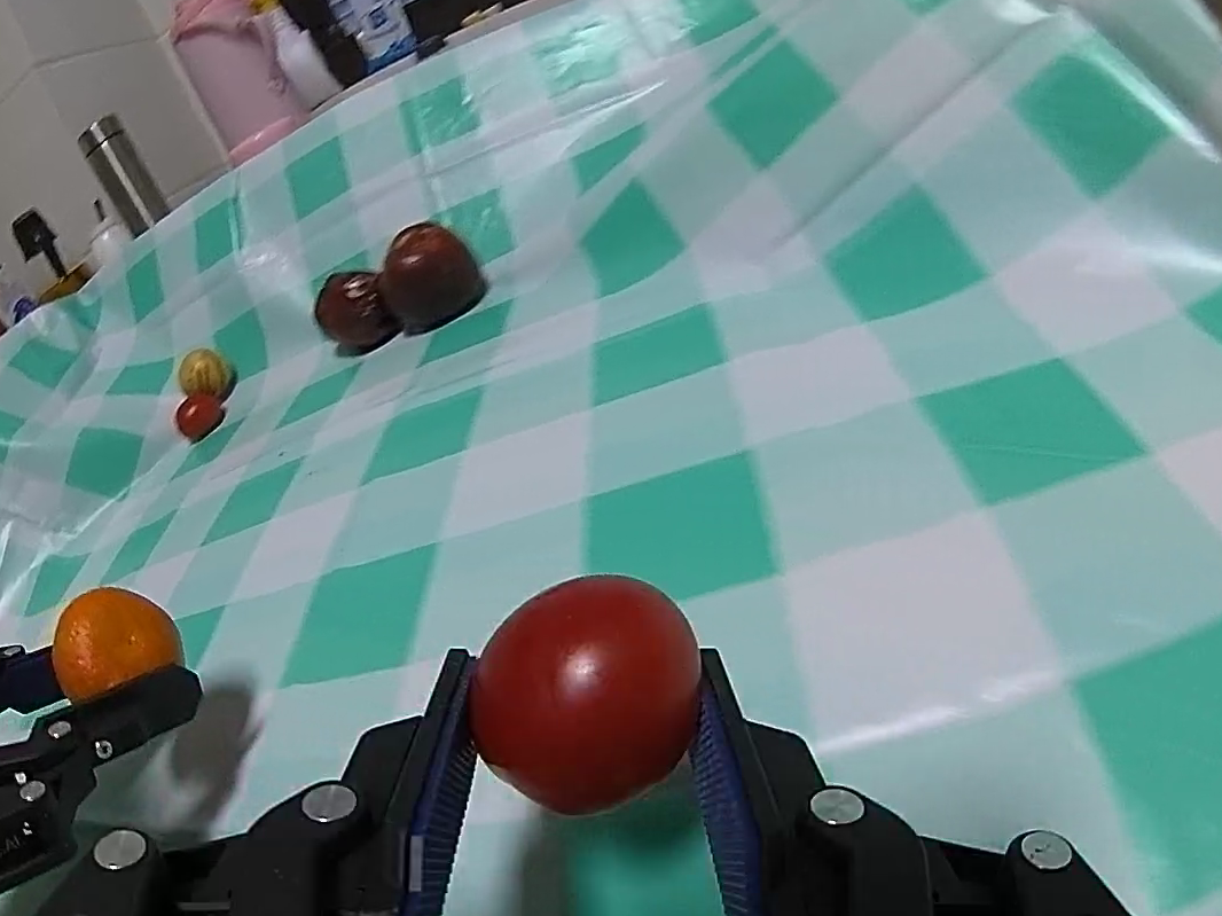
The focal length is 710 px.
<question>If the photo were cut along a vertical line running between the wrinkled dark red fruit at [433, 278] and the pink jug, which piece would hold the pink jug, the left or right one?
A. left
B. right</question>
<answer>A</answer>
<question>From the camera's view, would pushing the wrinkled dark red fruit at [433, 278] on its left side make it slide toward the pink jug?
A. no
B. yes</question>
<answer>A</answer>
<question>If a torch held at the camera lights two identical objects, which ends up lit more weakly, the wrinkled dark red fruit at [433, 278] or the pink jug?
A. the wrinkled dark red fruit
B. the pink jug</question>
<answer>B</answer>
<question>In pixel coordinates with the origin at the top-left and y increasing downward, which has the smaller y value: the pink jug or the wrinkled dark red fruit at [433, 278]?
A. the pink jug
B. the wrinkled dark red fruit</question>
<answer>A</answer>
